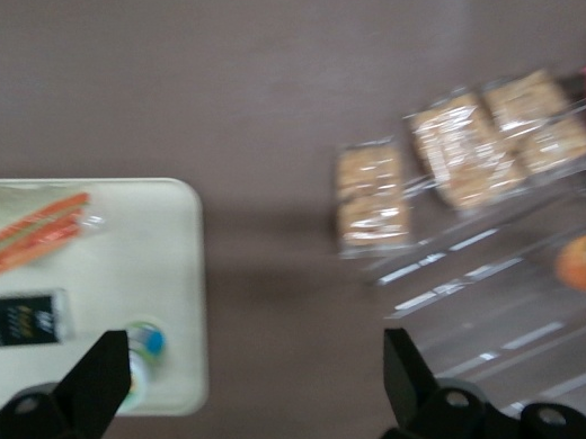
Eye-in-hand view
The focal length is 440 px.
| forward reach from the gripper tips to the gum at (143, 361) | 29 cm |
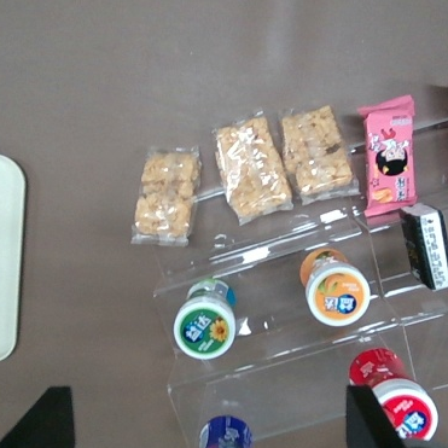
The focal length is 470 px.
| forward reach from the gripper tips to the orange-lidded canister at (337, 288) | 26 cm |
